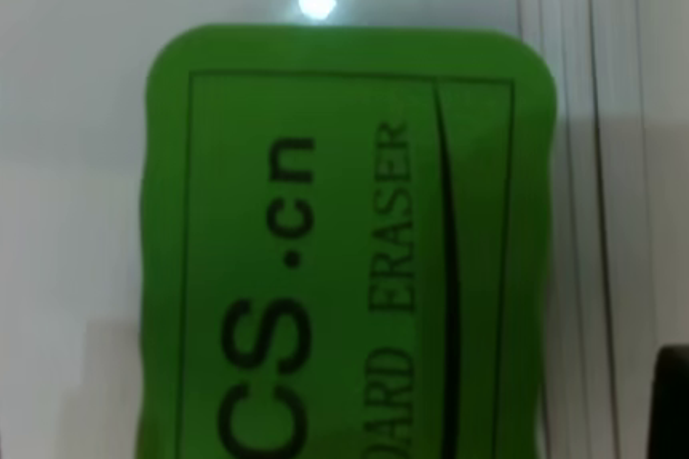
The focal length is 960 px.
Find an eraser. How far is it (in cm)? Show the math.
Position in the image: (339, 299)
Edges: (143, 280), (544, 287)
Apparent size = sqrt((544 - 143)^2 + (287 - 280)^2) = 401 px
Actual size ≈ 6.2 cm
Depth = focal length * actual size / apparent size = 960 * 6.2 / 401 = 14.8 cm
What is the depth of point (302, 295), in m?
0.15
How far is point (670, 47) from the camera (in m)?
0.16
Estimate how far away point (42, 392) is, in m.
0.18
